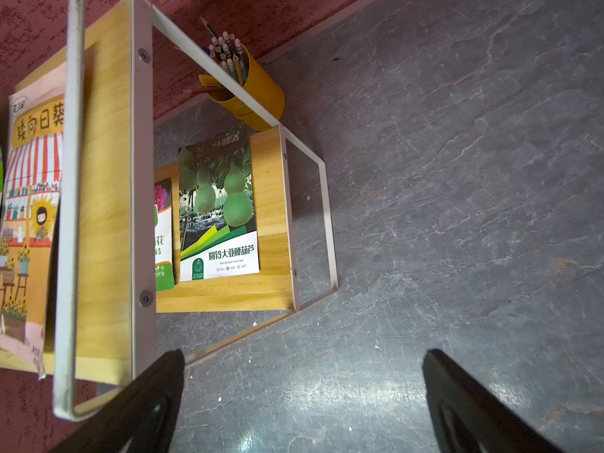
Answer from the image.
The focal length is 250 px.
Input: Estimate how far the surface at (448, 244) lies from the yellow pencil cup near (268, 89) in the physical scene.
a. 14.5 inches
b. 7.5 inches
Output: a.
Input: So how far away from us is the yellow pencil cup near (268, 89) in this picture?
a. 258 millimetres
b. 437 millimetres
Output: b.
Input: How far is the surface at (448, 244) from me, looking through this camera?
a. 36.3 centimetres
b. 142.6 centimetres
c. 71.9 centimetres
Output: a.
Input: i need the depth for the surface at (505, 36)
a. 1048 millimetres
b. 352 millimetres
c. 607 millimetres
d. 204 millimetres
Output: b.
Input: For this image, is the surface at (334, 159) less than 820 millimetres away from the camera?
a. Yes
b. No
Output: a.
